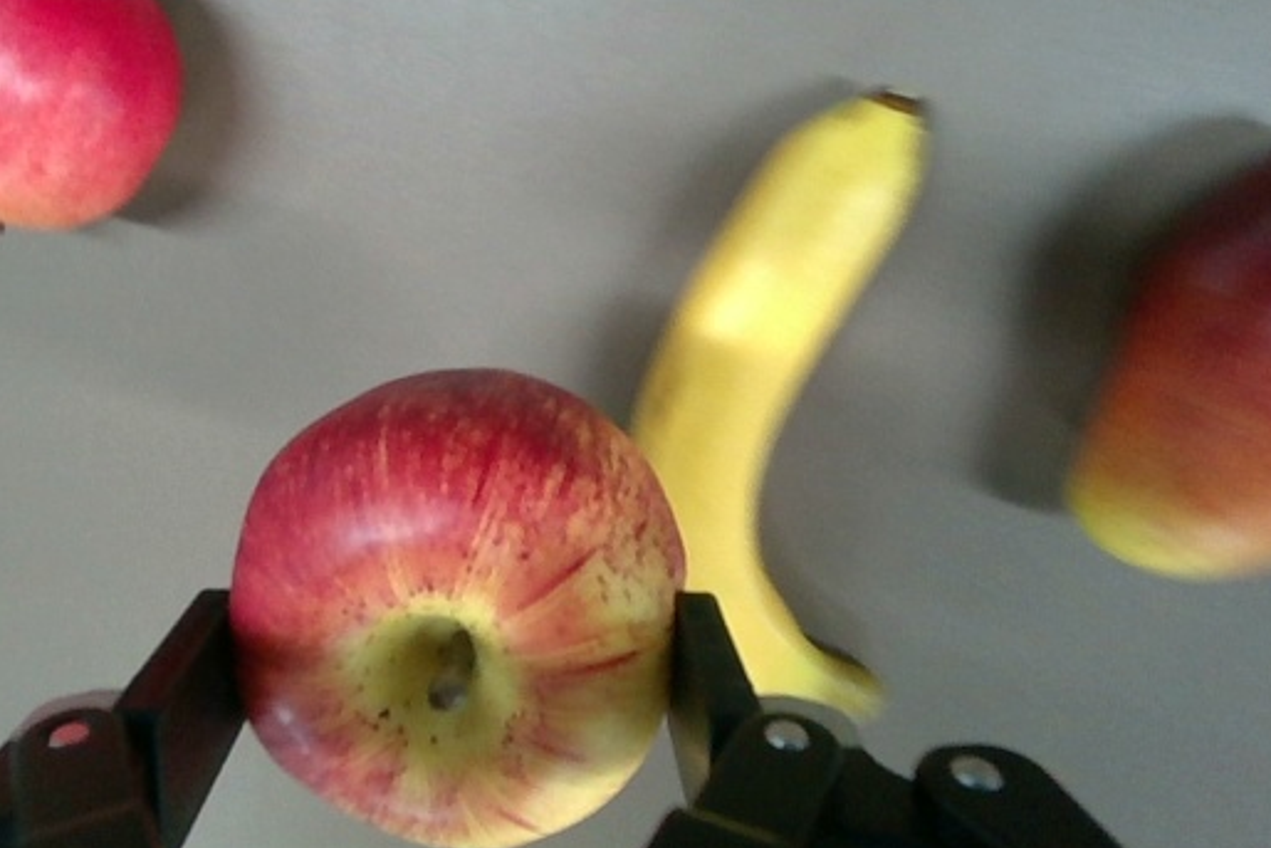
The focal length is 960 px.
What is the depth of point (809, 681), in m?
0.291
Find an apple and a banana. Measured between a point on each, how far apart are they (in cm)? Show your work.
Apple: at (461, 562), depth: about 12.9 cm
Banana: at (822, 208), depth: about 24.2 cm
Difference across the image: about 10.3 cm
Depth difference = 24.2 - 12.9 = 11.3 cm
Total distance = sqrt(difference across the image^2 + depth difference^2) = sqrt(10.3^2 + 11.3^2) = 15.3 cm
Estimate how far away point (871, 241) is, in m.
0.245
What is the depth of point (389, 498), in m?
0.132
